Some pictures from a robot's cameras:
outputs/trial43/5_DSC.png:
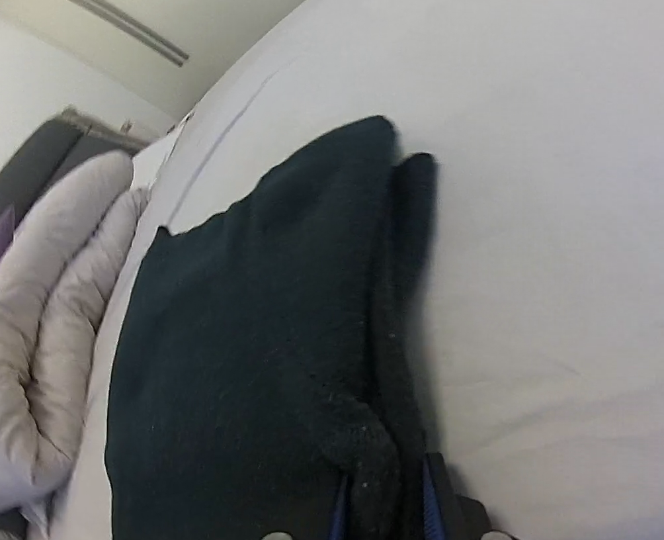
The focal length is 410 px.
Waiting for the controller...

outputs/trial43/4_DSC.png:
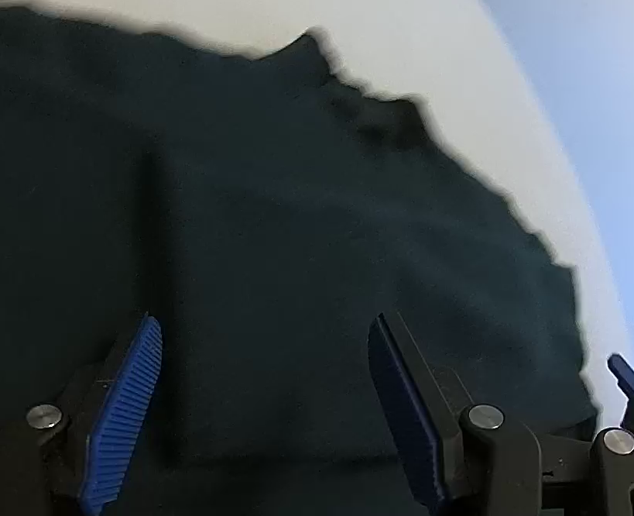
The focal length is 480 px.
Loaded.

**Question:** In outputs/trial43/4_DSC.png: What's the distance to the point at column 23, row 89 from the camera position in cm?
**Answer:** About 11.7 centimeters.

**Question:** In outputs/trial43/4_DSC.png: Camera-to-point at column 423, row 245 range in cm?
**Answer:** About 23.0 centimeters.

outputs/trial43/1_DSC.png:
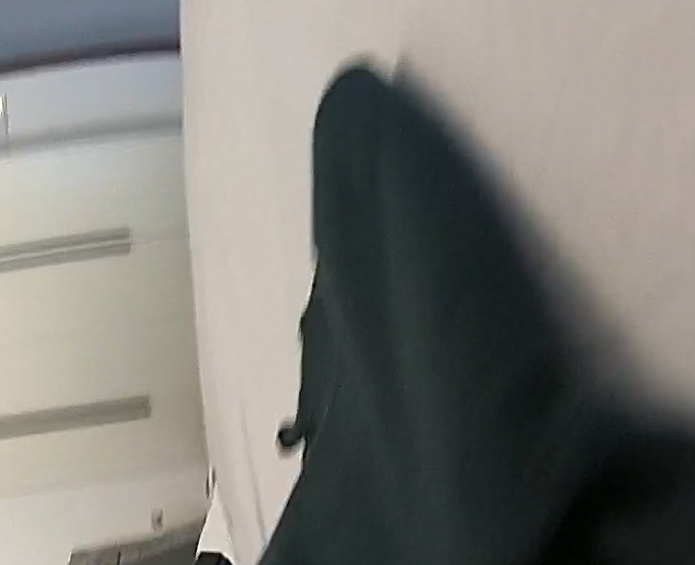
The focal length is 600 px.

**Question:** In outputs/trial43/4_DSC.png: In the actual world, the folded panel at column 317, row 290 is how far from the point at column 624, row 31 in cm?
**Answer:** About 163.3 centimeters.

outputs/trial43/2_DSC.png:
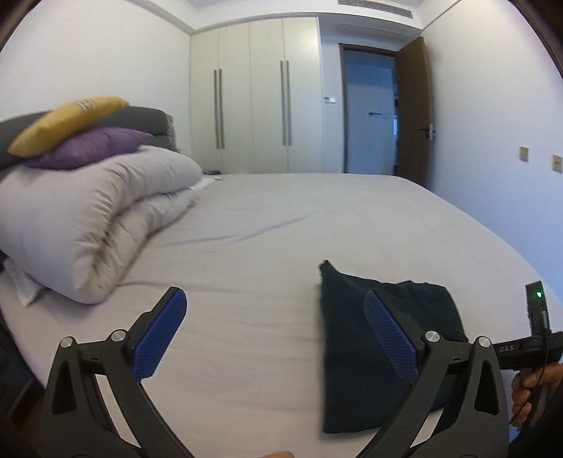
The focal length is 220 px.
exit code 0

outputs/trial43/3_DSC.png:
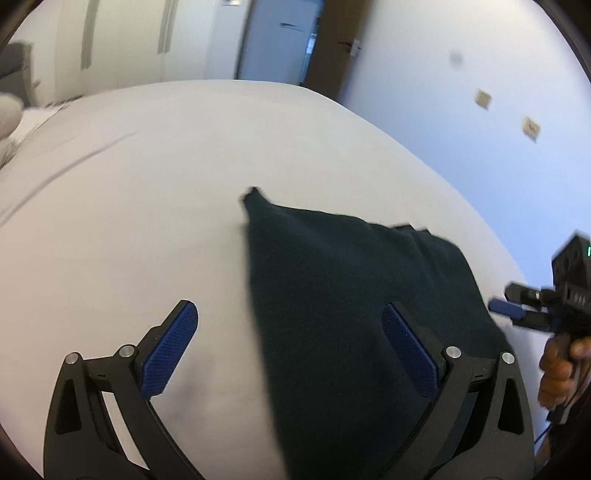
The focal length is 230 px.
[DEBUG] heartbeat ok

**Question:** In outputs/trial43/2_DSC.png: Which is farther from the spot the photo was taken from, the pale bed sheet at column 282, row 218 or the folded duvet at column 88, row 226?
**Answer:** The pale bed sheet.

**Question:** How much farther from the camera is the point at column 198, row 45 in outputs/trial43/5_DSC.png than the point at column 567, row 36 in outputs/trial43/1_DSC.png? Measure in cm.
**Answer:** 198.9 centimeters.

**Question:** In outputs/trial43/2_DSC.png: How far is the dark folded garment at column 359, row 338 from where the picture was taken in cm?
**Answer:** About 24.3 centimeters.

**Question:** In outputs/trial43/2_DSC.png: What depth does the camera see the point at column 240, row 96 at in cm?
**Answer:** About 208.0 centimeters.

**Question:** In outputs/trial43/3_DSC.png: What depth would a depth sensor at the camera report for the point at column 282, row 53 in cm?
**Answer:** About 238.7 centimeters.

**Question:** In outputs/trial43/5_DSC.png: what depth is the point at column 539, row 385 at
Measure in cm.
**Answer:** About 9.5 centimeters.

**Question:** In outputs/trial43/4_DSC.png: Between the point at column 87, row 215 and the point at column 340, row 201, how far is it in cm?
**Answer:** About 10.3 centimeters.

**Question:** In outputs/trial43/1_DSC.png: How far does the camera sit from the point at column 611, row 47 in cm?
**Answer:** About 9.0 centimeters.

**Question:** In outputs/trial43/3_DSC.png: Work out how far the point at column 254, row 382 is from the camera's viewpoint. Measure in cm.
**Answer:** About 10.5 centimeters.

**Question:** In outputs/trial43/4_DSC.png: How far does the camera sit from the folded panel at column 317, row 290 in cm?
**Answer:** About 16.6 centimeters.

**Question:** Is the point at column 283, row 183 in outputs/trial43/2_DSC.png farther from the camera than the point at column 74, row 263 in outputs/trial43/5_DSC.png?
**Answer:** Yes.

